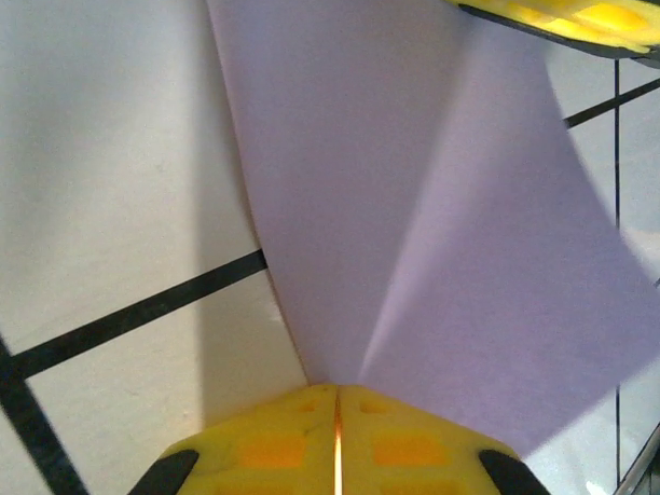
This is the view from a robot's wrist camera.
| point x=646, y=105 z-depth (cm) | 18 |
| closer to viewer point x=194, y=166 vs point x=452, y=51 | point x=194, y=166 |
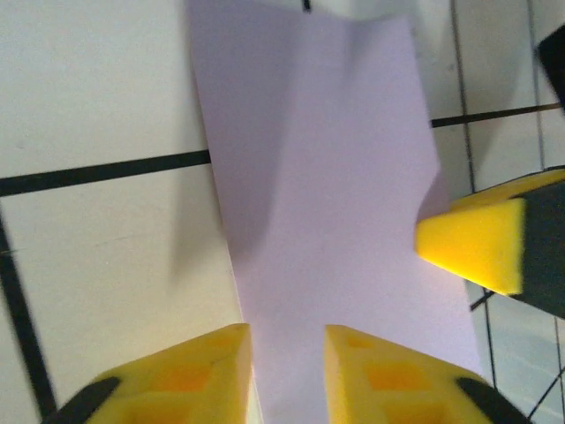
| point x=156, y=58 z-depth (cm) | 9 |
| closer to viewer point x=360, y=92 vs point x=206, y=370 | point x=206, y=370 |
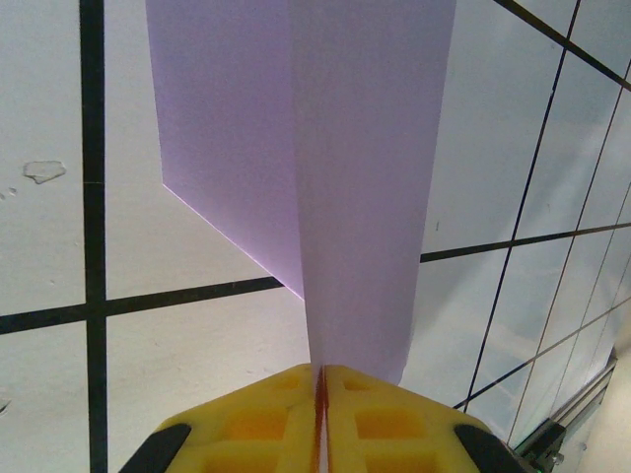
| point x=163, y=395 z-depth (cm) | 10 |
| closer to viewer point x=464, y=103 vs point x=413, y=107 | point x=413, y=107 |
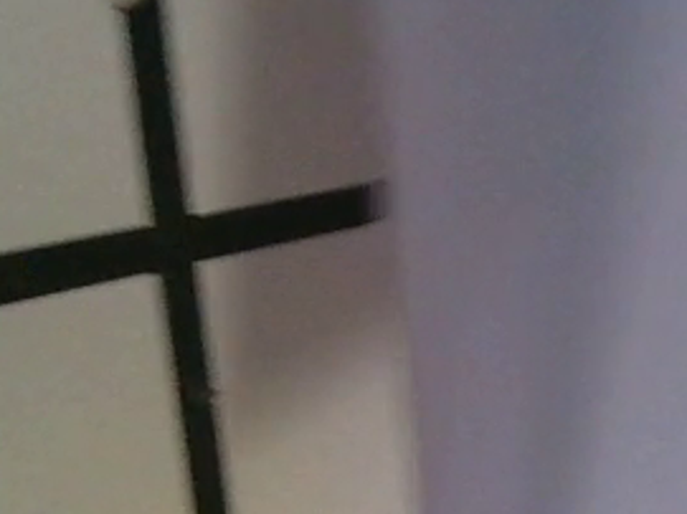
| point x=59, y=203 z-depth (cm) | 8 |
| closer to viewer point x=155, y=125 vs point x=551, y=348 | point x=155, y=125 |
